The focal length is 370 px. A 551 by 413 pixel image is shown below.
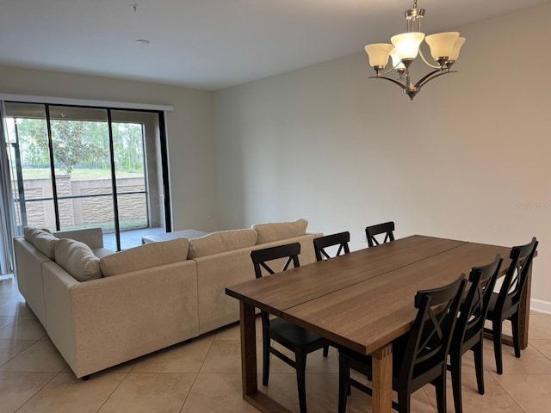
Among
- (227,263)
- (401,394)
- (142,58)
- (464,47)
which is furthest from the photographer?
(142,58)

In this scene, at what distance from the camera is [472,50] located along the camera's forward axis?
3676 mm

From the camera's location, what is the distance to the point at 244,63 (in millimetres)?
4941

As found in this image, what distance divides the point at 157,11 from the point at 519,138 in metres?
3.41

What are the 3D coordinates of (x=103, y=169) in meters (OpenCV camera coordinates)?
(-2.73, -0.58, 5.96)

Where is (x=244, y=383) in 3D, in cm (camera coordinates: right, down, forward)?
(-19, 108, 229)

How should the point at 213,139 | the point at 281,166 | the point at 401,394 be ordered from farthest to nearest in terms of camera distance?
the point at 213,139, the point at 281,166, the point at 401,394

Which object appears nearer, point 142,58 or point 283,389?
point 283,389

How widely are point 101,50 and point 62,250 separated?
2.58 metres

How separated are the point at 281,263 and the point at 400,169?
195 cm

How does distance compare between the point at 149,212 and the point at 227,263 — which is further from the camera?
the point at 149,212

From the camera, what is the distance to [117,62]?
4805 mm

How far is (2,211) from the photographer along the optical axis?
4.91 meters

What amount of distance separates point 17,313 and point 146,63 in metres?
3.26

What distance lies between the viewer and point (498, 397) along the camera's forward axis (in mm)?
2234

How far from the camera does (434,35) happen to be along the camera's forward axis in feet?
7.36

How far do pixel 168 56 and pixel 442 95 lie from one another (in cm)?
319

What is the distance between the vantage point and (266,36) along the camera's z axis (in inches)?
153

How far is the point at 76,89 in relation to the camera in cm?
544

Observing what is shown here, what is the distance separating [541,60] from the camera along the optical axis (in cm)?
327

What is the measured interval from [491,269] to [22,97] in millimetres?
5649

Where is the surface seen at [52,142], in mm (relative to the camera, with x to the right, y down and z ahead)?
(-3230, -931, 5438)

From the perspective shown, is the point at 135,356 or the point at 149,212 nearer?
the point at 135,356
